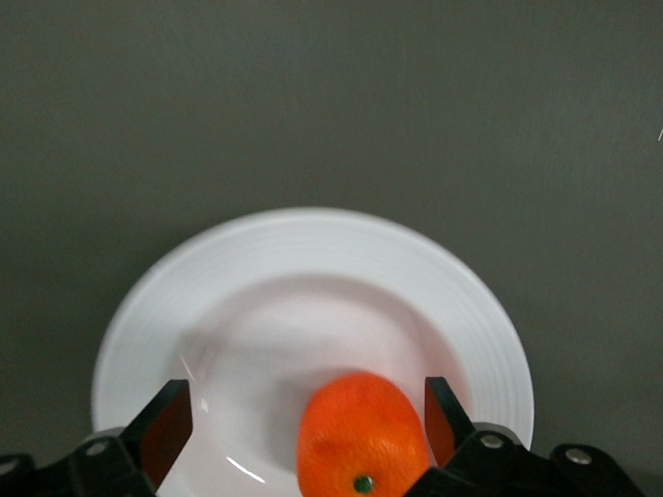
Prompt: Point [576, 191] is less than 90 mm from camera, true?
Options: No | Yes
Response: No

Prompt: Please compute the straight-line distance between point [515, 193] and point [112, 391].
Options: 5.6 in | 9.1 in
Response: 9.1 in

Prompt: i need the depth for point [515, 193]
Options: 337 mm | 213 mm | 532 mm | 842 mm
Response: 213 mm

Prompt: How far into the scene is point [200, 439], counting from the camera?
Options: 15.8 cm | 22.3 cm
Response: 22.3 cm

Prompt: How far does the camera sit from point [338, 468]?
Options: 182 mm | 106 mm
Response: 182 mm

